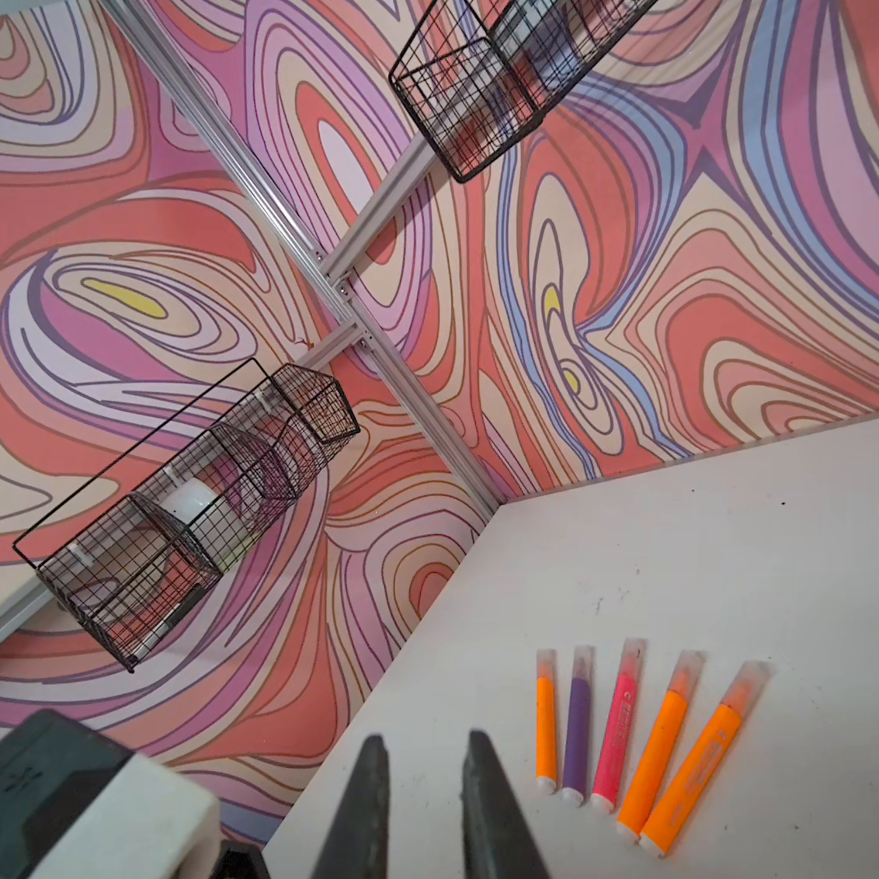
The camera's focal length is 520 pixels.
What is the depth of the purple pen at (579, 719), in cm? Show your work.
Physical size: about 13.1 cm
Edge pixels: (573, 804), (585, 646)
Apparent size = sqrt((585 - 573)^2 + (804 - 646)^2) = 158 px
Depth = focal length * physical size / apparent size = 520 * 13.1 / 158 = 43.1 cm
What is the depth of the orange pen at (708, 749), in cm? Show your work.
Physical size: about 13.8 cm
Edge pixels: (648, 851), (761, 662)
Apparent size = sqrt((761 - 648)^2 + (851 - 662)^2) = 220 px
Depth = focal length * physical size / apparent size = 520 * 13.8 / 220 = 32.6 cm
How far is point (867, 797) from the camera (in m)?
0.27
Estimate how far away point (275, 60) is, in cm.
69.3
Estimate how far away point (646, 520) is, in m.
0.58
